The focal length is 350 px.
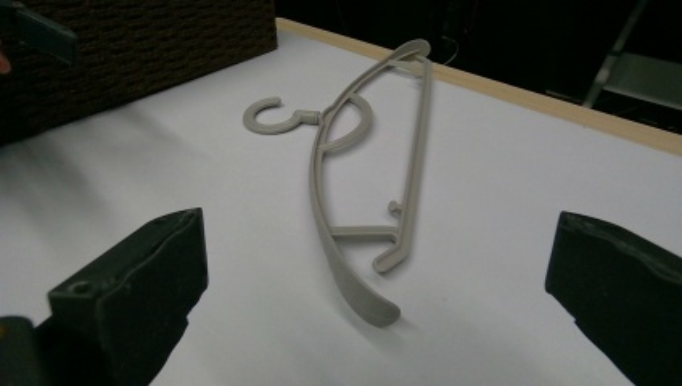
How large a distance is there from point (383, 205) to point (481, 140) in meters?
0.138

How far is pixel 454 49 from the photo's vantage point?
1634 mm

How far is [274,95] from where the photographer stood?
1.350 ft

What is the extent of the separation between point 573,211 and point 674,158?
0.476 feet

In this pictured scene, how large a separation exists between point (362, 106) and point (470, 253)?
8.02 inches

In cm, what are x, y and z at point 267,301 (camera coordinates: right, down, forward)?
(-4.5, 6.7, 21.5)

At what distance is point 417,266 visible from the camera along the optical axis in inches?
9.23

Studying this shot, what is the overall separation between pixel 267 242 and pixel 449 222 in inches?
5.32

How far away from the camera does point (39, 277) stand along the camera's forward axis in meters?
0.228

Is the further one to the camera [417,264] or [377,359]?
[417,264]

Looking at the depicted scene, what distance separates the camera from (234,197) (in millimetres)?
284

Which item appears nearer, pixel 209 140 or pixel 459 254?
pixel 459 254

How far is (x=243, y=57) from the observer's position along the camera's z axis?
1.561 ft

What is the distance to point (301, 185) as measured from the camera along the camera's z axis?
0.294 metres

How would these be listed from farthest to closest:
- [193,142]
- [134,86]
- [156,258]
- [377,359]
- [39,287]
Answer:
[134,86] > [193,142] > [39,287] > [377,359] > [156,258]

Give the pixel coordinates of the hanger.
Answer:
(316, 188)

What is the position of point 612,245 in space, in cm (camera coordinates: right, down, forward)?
(5.7, 1.1, 7.3)

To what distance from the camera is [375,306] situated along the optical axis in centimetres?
19.9

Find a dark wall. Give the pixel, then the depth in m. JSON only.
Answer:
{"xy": [161, 41], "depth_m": 0.388}
